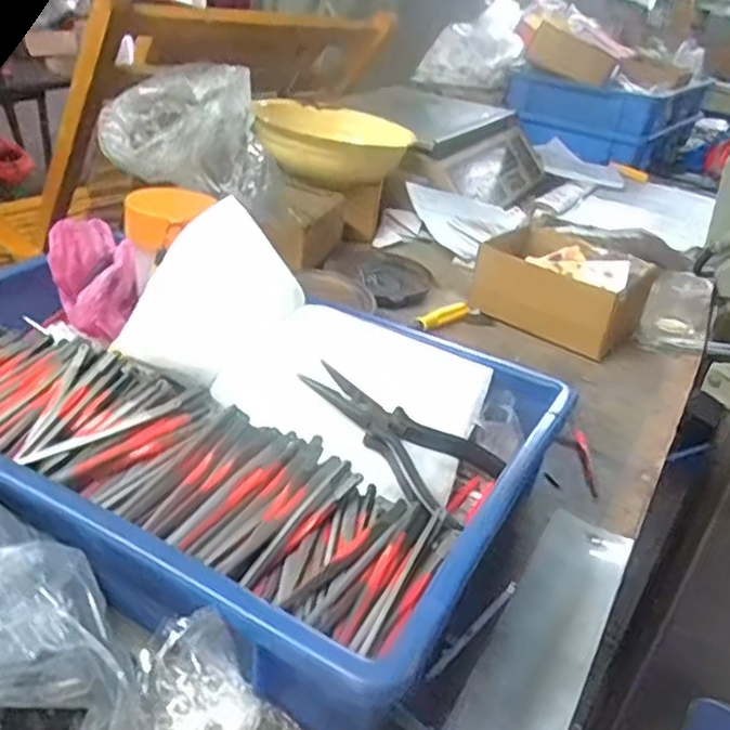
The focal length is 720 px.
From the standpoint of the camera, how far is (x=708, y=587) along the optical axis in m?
1.318

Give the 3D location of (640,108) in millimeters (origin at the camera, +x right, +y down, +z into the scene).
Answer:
(451, -419, 1180)

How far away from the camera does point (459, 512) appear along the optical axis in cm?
47.5

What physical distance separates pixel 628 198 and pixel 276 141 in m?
0.628

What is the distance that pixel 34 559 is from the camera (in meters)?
0.323

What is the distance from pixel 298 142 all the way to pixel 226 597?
58.8 cm

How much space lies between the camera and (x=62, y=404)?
425 mm

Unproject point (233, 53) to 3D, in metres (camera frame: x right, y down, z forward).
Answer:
(-0.186, -0.441, 1.021)

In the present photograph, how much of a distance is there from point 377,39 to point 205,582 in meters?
0.986

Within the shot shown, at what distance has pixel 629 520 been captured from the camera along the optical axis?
19.34 inches

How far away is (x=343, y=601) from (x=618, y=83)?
1.115 m

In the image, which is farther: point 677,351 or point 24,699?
point 677,351

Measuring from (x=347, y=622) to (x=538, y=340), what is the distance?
42.7cm

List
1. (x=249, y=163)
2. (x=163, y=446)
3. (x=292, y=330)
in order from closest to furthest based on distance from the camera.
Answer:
1. (x=163, y=446)
2. (x=292, y=330)
3. (x=249, y=163)

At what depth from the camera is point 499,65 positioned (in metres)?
1.271

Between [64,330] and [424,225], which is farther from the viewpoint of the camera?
[424,225]

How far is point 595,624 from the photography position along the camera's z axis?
40.1 cm

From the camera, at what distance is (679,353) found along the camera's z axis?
70.3 centimetres

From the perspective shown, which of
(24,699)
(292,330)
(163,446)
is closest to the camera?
(24,699)

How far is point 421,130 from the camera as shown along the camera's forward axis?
1.241m

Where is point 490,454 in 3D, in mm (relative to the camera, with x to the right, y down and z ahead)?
(85, 60, 487)

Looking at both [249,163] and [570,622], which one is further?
[249,163]

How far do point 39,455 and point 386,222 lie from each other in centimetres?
59.4
